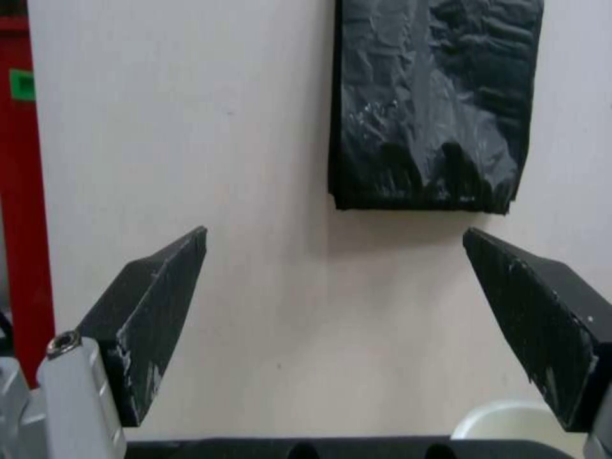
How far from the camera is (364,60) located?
0.425 m

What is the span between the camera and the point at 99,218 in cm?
48.7

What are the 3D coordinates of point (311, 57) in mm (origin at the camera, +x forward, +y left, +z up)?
(474, -7, 197)

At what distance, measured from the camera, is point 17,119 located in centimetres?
56.5

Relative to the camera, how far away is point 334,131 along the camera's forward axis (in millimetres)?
458

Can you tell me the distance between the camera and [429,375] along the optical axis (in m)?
0.599

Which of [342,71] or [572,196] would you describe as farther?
[572,196]

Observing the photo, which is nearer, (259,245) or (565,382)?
(565,382)

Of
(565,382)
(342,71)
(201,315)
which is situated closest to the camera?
(565,382)

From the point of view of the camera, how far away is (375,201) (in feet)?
1.447

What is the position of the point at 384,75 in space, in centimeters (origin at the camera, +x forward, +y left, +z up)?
(42.7, -10.6, 15.9)

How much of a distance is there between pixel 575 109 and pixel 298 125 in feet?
1.584

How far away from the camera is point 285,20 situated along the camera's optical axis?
46.1 centimetres

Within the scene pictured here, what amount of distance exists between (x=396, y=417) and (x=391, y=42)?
1.657 feet

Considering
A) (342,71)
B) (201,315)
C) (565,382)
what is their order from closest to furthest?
(565,382)
(342,71)
(201,315)

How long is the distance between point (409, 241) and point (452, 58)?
226 millimetres

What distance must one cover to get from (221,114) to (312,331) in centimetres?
31.3

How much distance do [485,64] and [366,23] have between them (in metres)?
0.184

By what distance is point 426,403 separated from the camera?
60.9 cm

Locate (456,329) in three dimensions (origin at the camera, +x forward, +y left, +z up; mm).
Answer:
(587, -282, -142)

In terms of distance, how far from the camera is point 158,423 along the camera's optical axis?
55.6cm

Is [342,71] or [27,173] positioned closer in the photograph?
[342,71]

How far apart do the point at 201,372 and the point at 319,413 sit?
0.224m
